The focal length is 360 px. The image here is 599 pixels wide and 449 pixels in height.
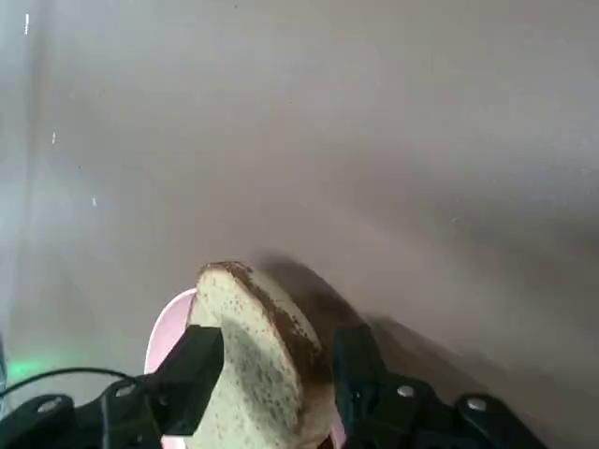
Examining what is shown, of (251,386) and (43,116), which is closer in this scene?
(251,386)

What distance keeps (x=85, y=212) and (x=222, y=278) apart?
0.348 meters

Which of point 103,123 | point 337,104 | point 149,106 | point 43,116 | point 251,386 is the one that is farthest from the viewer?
point 43,116

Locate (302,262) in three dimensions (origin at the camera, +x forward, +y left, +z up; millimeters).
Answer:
(214, 0, -20)

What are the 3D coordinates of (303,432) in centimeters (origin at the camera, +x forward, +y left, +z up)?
(14.2, -0.1, -8.1)

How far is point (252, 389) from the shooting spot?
0.163 meters

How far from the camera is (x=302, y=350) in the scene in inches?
5.83

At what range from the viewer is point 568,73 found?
5.10 inches

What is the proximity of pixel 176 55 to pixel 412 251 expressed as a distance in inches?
9.99

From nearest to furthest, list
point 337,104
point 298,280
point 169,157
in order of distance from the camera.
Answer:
point 337,104, point 298,280, point 169,157

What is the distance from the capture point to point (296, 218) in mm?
216

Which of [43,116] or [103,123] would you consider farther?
[43,116]

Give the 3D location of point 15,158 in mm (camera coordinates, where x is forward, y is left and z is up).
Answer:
(666, 533, 130)

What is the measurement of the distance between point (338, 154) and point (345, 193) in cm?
2.1

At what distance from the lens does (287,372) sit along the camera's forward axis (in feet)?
0.473

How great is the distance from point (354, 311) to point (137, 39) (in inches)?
12.90

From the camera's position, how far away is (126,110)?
1.181 ft

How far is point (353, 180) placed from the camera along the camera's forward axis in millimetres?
190

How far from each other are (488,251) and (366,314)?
68 mm

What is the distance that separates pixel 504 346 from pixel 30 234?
2.350ft

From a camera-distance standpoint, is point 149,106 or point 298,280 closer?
point 298,280

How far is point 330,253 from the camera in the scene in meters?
0.200

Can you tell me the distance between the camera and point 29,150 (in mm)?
601
